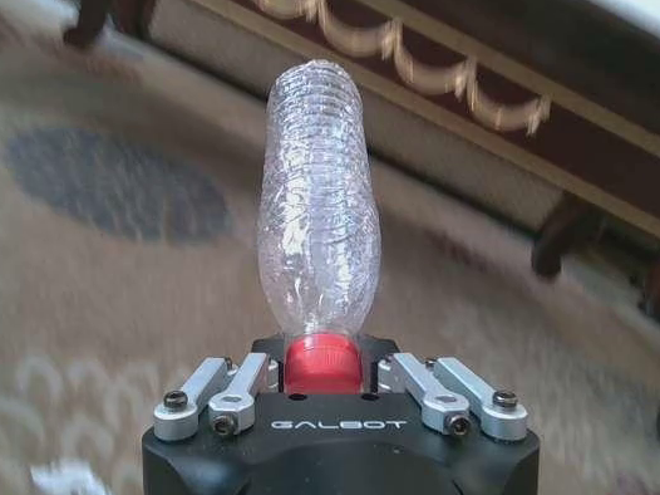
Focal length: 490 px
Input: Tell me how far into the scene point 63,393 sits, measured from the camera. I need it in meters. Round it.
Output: 0.44
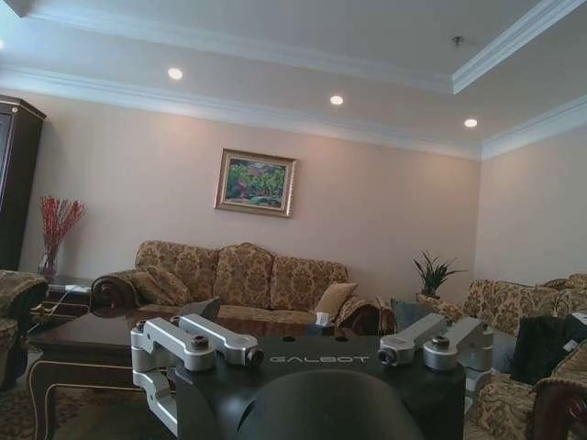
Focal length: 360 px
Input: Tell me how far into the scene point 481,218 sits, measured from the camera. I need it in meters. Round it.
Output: 4.08
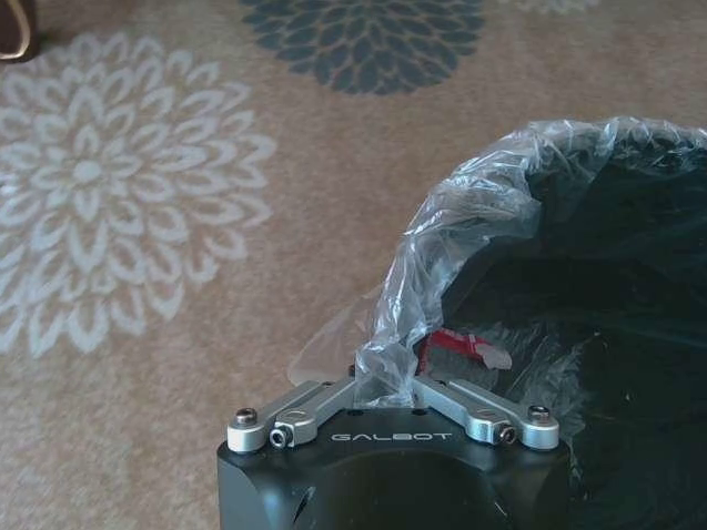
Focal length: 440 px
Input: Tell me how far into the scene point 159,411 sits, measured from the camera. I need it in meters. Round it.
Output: 0.44
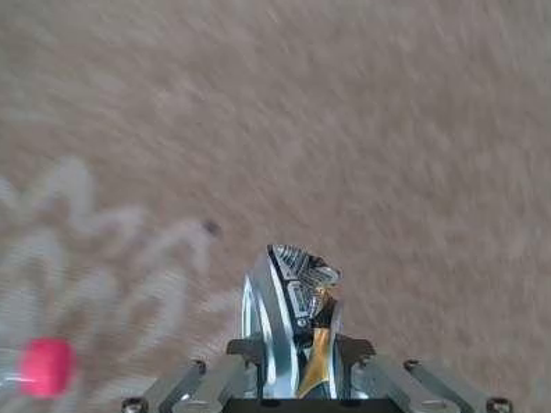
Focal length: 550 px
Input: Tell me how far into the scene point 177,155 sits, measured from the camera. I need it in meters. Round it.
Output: 0.38
